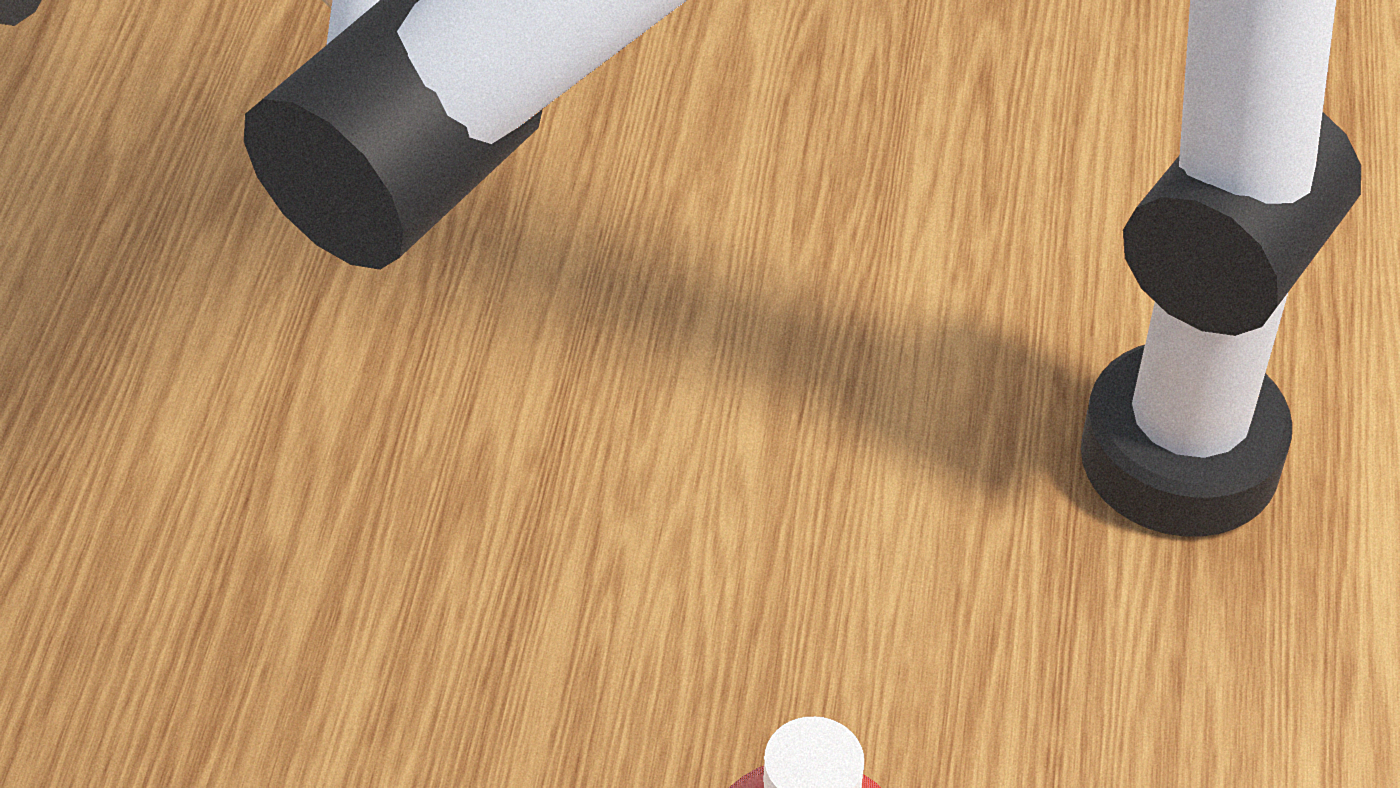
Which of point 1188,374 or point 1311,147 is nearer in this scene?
point 1311,147

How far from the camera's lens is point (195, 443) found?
1042 millimetres

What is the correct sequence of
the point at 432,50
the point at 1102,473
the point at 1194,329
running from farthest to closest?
the point at 1102,473 → the point at 1194,329 → the point at 432,50

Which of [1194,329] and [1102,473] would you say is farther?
[1102,473]

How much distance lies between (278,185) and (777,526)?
32.6 centimetres

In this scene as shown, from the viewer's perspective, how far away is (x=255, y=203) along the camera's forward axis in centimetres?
113.2

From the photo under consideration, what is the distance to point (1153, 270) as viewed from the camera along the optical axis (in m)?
0.92

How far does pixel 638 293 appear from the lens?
1.10 m

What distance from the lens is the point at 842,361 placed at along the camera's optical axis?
42.22 inches

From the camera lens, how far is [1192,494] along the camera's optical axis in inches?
38.86

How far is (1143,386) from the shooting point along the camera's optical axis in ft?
3.25

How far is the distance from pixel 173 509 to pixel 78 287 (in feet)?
0.45

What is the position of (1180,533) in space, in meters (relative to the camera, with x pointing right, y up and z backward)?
(0.198, -0.058, -1.007)

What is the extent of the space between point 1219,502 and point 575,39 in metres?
0.39

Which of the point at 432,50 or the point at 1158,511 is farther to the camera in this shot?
the point at 1158,511

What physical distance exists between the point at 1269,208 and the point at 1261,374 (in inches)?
4.19

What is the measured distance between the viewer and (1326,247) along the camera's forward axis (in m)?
1.12

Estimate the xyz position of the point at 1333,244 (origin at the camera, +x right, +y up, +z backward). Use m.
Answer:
(0.290, 0.069, -1.118)

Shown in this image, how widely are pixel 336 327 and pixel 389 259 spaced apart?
13.44 inches

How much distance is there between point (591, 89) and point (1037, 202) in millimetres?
222

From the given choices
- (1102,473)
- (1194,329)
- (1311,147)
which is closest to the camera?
(1311,147)

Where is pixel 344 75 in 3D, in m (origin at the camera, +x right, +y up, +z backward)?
(-0.106, 0.095, -0.730)

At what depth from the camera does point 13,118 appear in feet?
3.83
